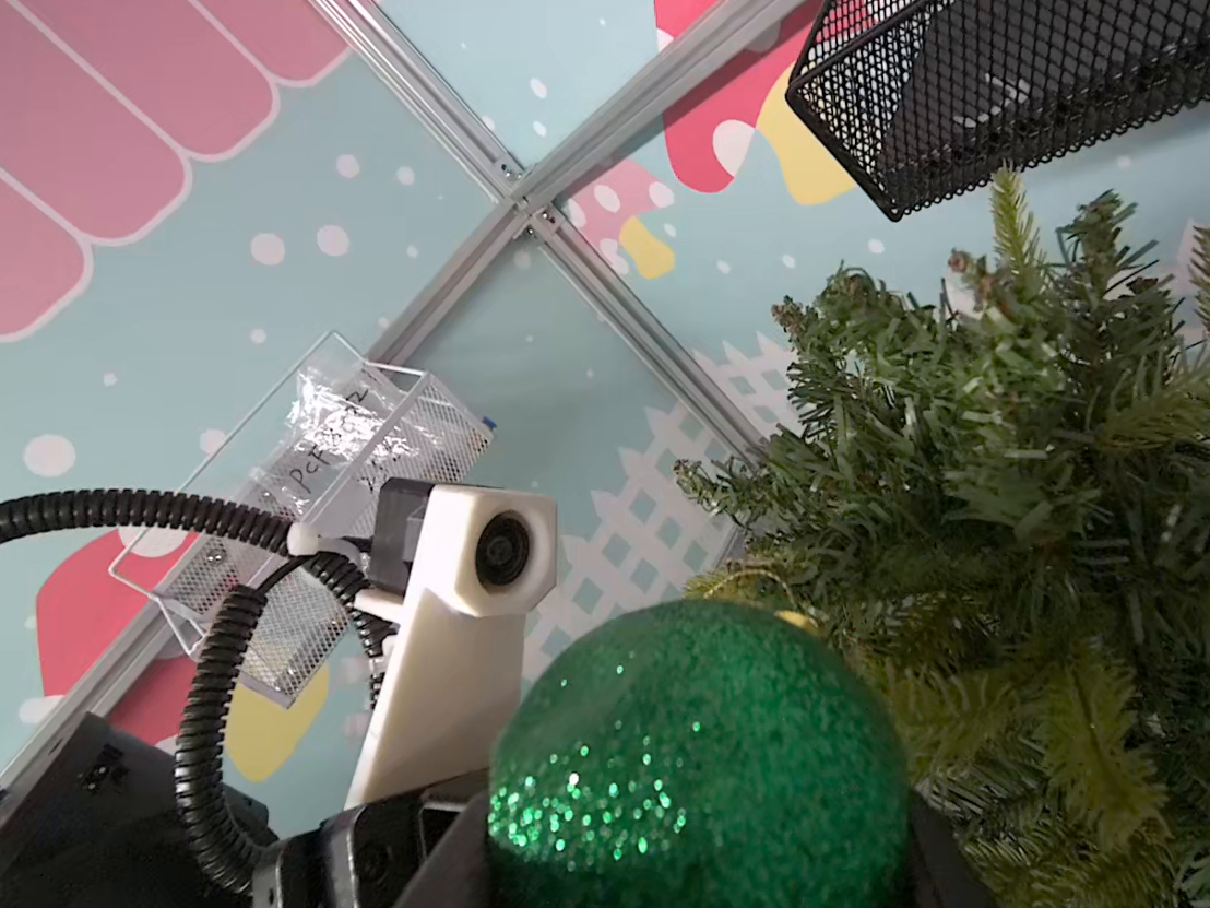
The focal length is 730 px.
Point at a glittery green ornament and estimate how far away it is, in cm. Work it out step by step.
Position in the image: (702, 800)
Opposite edges: (490, 855), (903, 855)
Apparent span = 903 − 490 = 413 px
True span ≈ 4.5 cm
Depth = focal length × true span / apparent span = 730 × 4.5 / 413 = 8.0 cm
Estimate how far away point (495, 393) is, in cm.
79.7
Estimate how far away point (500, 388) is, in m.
0.799
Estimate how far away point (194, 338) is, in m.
0.640
